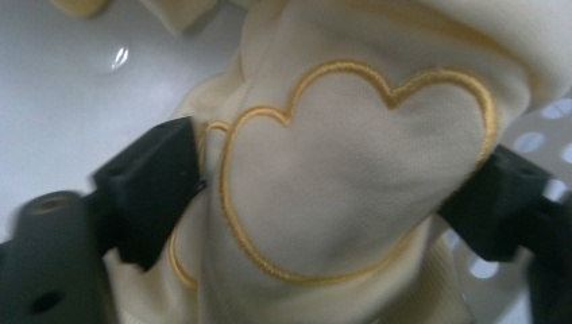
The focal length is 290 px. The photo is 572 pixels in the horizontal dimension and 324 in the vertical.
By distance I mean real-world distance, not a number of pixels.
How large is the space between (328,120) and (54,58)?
95mm

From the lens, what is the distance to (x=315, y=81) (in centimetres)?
7.0

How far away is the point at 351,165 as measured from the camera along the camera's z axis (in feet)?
0.218

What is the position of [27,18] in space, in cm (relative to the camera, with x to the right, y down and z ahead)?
(-8.3, -4.6, 9.4)

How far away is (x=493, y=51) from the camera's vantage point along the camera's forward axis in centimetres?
6.0

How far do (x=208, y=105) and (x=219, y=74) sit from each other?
0.013 meters

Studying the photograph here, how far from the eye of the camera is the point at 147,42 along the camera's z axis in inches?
3.94

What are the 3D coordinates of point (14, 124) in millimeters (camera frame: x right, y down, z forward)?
(-93, -13, 100)

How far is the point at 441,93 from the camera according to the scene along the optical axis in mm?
62

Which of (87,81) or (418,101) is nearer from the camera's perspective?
(418,101)

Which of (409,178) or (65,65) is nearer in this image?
(409,178)

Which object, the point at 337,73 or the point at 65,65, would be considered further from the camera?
the point at 65,65

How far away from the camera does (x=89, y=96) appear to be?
101mm

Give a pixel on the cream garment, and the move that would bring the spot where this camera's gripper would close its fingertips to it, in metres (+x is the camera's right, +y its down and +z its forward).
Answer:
(351, 168), offset (0.010, 0.006, -0.041)

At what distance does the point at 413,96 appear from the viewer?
0.063 metres

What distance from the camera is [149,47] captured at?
0.100 metres

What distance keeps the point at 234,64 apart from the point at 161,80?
2.7cm
